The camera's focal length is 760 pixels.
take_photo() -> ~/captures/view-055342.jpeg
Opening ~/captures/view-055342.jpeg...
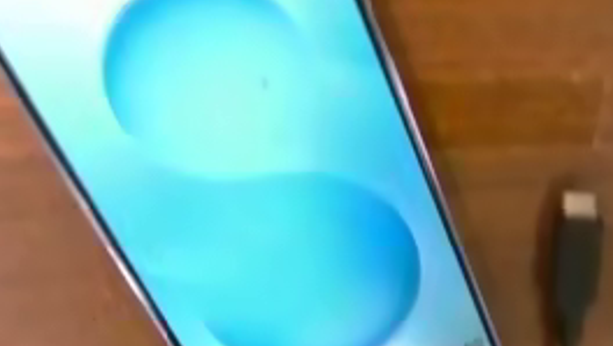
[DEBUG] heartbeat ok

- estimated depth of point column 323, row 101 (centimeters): 16.2
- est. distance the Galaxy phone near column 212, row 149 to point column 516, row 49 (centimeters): 7.1
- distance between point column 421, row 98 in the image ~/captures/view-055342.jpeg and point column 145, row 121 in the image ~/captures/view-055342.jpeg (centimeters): 5.9
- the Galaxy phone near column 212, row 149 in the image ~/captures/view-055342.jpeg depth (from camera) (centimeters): 16.4
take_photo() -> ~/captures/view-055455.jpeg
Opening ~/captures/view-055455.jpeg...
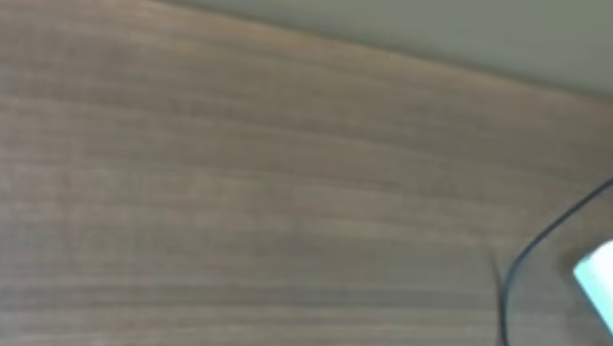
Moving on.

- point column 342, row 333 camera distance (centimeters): 49.5
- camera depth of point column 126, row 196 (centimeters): 49.8
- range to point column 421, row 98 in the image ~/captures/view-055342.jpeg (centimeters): 17.2
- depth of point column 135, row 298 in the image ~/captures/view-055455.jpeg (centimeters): 46.6
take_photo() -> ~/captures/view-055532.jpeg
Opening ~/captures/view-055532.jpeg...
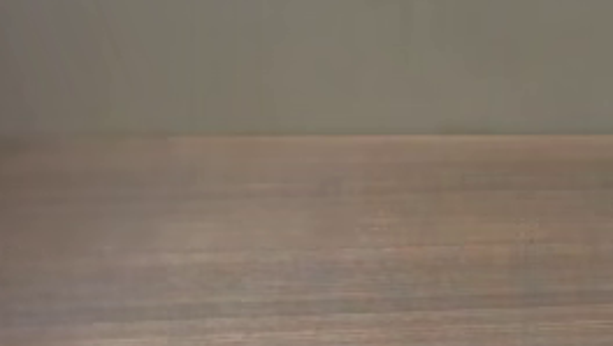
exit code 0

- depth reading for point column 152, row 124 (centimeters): 70.0
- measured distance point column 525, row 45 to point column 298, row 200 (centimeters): 21.9
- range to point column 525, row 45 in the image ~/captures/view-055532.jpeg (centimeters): 58.5
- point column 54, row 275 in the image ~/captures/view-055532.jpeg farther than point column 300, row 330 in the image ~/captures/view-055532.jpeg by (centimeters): 8.7
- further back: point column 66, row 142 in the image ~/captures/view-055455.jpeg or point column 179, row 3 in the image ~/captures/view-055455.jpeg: point column 179, row 3 in the image ~/captures/view-055455.jpeg
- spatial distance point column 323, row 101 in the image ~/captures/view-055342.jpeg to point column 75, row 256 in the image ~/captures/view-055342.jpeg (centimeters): 6.7
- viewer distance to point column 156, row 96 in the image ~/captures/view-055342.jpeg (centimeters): 16.1
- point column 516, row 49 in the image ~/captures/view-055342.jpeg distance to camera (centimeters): 16.9
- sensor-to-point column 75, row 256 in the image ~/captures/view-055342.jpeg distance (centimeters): 18.1
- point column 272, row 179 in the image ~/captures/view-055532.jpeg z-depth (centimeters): 58.9
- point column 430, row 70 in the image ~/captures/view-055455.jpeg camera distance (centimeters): 65.0
